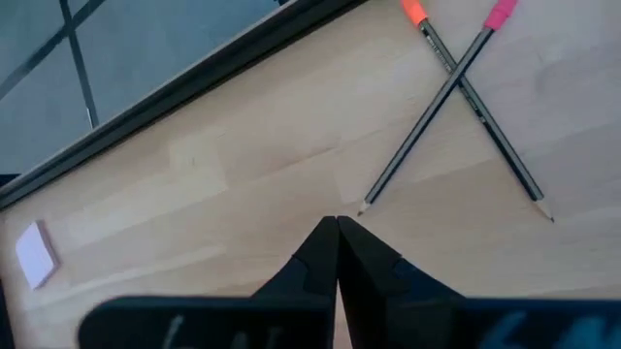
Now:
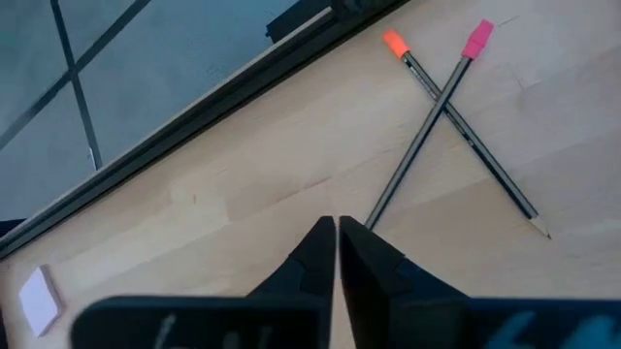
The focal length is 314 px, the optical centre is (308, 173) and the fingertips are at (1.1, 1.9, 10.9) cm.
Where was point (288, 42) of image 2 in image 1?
[294, 4]
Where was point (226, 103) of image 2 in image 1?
[228, 65]
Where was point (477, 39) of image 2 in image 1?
[502, 9]
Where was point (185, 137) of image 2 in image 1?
[186, 98]
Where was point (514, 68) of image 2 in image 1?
[537, 42]
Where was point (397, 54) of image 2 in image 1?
[414, 21]
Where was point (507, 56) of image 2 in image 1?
[532, 29]
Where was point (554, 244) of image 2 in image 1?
[556, 228]
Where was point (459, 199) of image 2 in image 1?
[464, 177]
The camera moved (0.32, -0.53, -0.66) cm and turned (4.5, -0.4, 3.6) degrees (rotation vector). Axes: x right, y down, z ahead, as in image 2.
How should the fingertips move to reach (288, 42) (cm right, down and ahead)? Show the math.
Match in image 1: (294, 4)
Lens distortion: small
With the camera's turn undone = (294, 4) rotated by (-4.5, 0.4, -3.6) degrees = (287, 36)
Shift in y = 36 - 42 = -6 px, too small to triangulate
Depth by eye ≈ 26.9 cm
Right of the camera = (x - centre x) · depth / focal length = (288 - 308) · 26.9 / 314 = -1.7 cm
Down from the camera = (y - centre y) · depth / focal length = (42 - 173) · 26.9 / 314 = -11.2 cm
From the fingertips = (right, down, depth) - fingertips = (-1.7, -11.2, 26.9) - (1.1, 1.9, 10.9) = (-2.8, -13.1, 16.0) cm
Would closing now pinch that exact spot? no
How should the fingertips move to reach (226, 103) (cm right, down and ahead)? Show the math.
Match in image 1: (228, 65)
Lens distortion: small
With the camera's turn undone = (228, 65) rotated by (-4.5, 0.4, -3.6) degrees = (226, 97)
Shift in y = 97 - 103 = -6 px, too small to triangulate
Depth by eye ≈ 30.3 cm
Right of the camera = (x - centre x) · depth / focal length = (226 - 308) · 30.3 / 314 = -7.9 cm
Down from the camera = (y - centre y) · depth / focal length = (103 - 173) · 30.3 / 314 = -6.8 cm
From the fingertips = (right, down, depth) - fingertips = (-7.9, -6.8, 30.3) - (1.1, 1.9, 10.9) = (-9.0, -8.7, 19.4) cm
Would closing now pinch that exact spot? no
